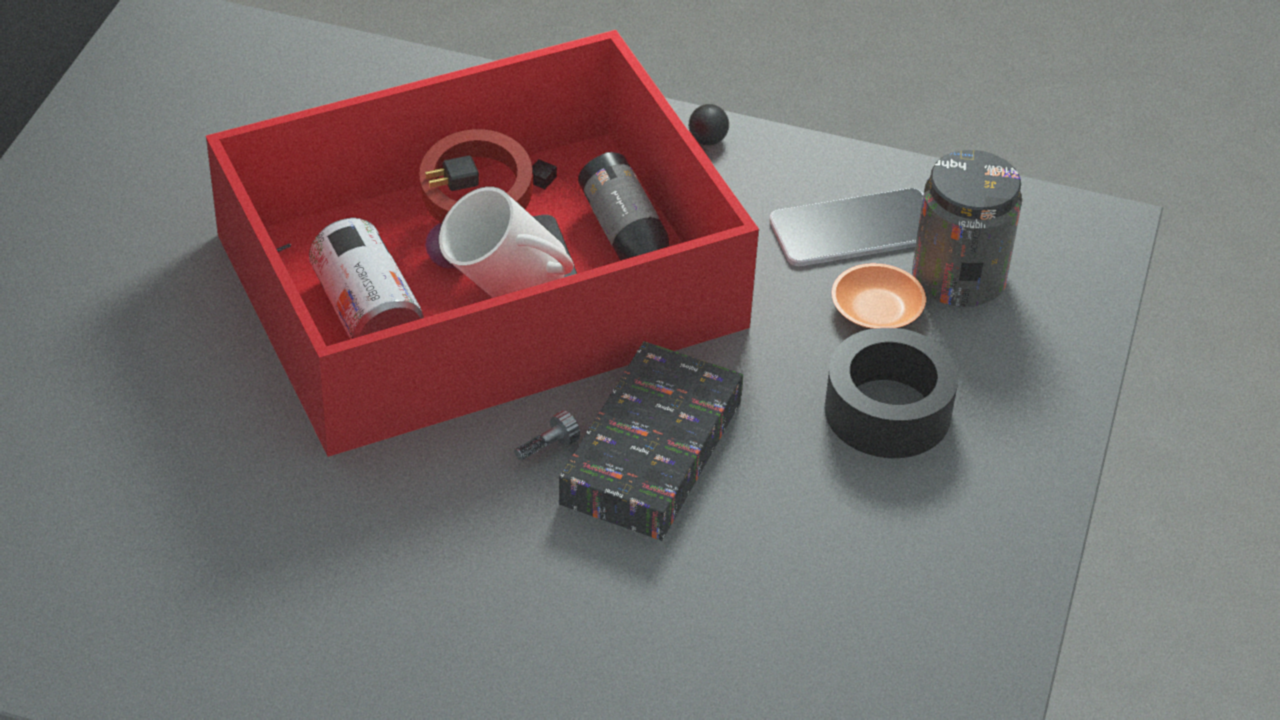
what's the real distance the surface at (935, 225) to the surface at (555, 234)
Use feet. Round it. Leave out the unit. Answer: 1
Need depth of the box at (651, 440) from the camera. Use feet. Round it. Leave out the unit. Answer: 7
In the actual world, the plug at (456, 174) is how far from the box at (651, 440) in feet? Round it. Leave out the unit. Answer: 1
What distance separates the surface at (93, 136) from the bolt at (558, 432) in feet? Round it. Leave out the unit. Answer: 2
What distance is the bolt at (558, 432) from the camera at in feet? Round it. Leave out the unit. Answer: 7
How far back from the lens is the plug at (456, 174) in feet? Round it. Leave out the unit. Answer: 7
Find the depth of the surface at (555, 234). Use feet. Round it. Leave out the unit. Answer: 7
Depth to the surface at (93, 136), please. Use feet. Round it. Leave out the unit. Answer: 8
